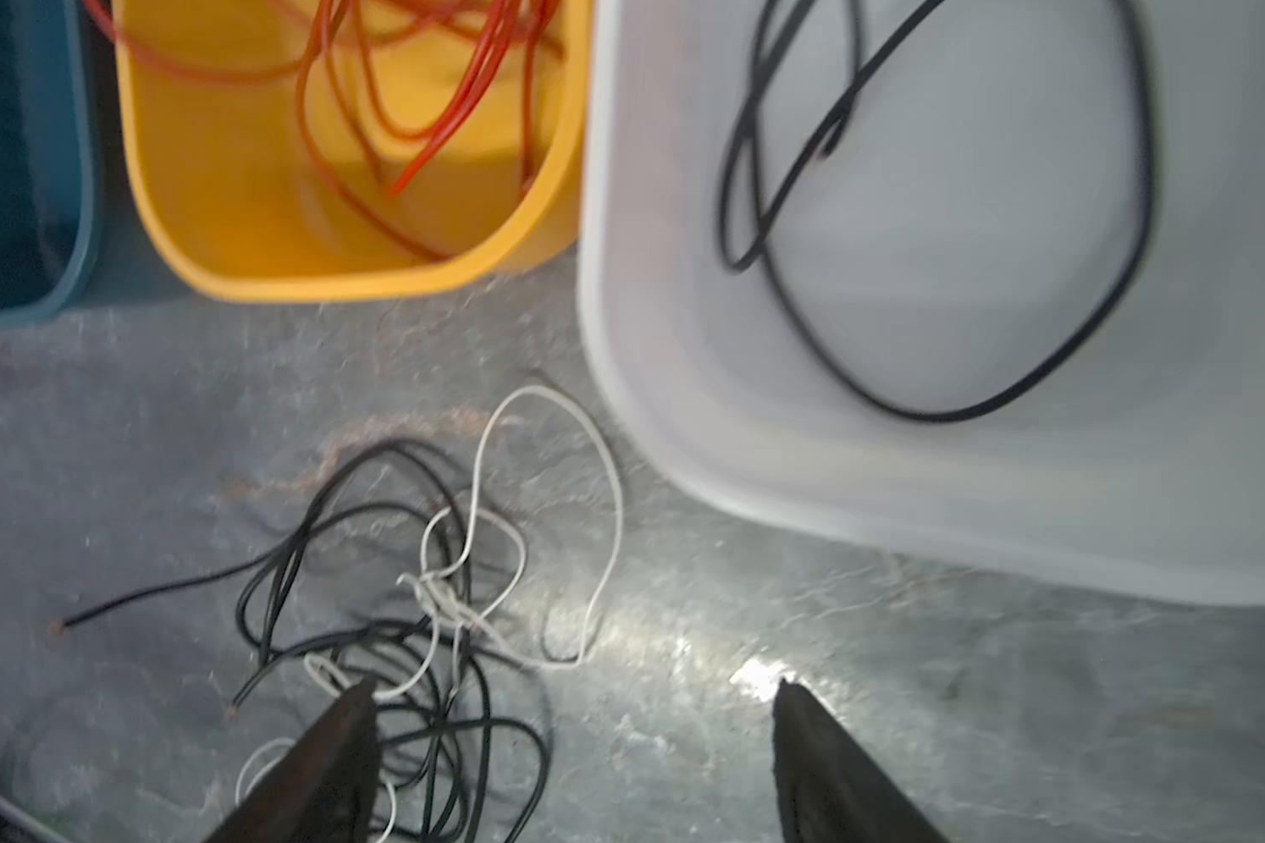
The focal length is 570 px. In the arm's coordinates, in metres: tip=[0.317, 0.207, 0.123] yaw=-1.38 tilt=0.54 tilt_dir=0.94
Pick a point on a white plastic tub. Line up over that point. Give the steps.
White plastic tub: pixel (1234, 408)
Spot straight below the gripper: (688, 520)
Offset right in the picture ≈ 0.132 m
Offset up in the picture ≈ 0.043 m
Picture right, in the arm's axes = (cos(yaw), sin(yaw)) = (cos(-1.38), sin(-1.38)) = (0.190, -0.982)
Picture up, in the arm's axes = (-sin(yaw), cos(yaw)) = (0.982, 0.190)
Move = offset right × picture right + offset up × picture up = 0.132 × (0.190, -0.982) + 0.043 × (0.982, 0.190) = (0.067, -0.121) m
Goal = tip + move = (0.317, 0.207) + (0.067, -0.121) = (0.384, 0.086) m
Length of the move = √(0.067² + (-0.121)²) = 0.138 m
Lined up before moving (within 0.02 m)? 0.138 ≥ 0.02, so no
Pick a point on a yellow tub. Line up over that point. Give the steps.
Yellow tub: pixel (256, 235)
Spot straight below the gripper: (688, 520)
Offset right in the picture ≈ -0.153 m
Offset up in the picture ≈ 0.096 m
Picture right, in the arm's axes = (cos(yaw), sin(yaw)) = (cos(-1.38), sin(-1.38)) = (0.190, -0.982)
Picture up, in the arm's axes = (-sin(yaw), cos(yaw)) = (0.982, 0.190)
Move = offset right × picture right + offset up × picture up = -0.153 × (0.190, -0.982) + 0.096 × (0.982, 0.190) = (0.065, 0.168) m
Goal = tip + move = (0.317, 0.207) + (0.065, 0.168) = (0.382, 0.375) m
Length of the move = √(0.065² + 0.168²) = 0.180 m
Lined up before moving (within 0.02 m)? 0.180 ≥ 0.02, so no
